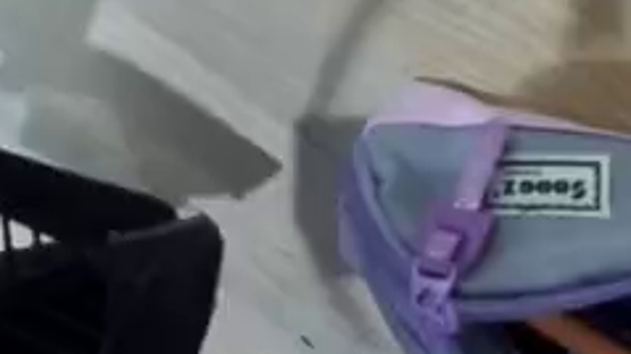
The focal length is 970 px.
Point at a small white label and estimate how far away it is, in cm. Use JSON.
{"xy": [553, 186], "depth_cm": 27.9}
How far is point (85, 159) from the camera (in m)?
0.354
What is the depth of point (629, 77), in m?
0.322
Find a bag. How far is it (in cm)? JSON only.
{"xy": [505, 204], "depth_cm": 27.5}
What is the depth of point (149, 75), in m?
0.344
